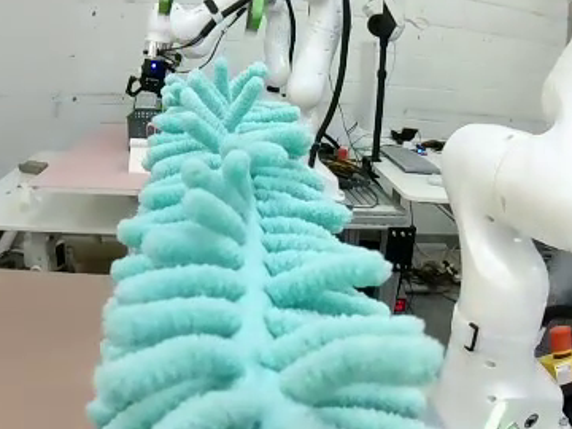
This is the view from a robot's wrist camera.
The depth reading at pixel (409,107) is 337 centimeters.
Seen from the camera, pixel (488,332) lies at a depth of 63 centimeters.
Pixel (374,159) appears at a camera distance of 209 centimeters.
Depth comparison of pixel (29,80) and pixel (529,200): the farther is pixel (29,80).
